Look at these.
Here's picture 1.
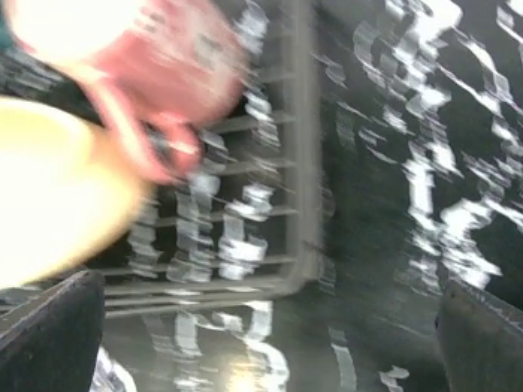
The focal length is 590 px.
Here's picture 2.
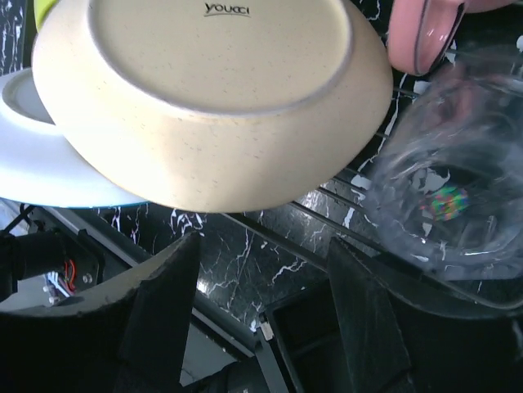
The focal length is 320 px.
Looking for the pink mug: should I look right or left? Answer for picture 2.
Right
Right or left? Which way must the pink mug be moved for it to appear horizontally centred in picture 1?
Right
